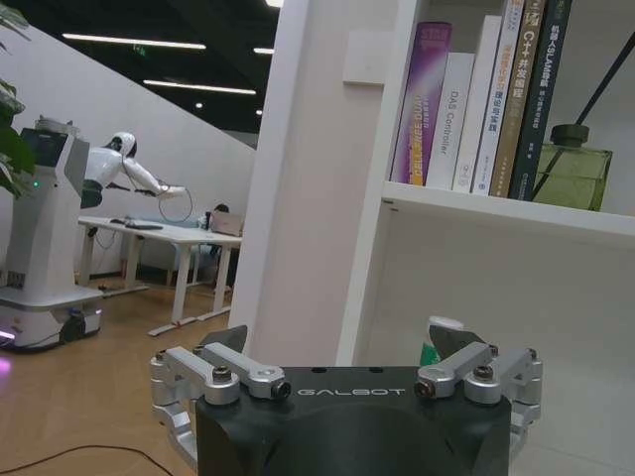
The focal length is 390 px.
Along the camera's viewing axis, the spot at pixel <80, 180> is 2.3m out.
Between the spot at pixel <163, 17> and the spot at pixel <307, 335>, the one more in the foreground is the spot at pixel <307, 335>.
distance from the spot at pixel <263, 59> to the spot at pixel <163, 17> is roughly 1.6m
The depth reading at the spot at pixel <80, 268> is 3.3m.
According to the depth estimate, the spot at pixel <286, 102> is 0.7m from the camera.
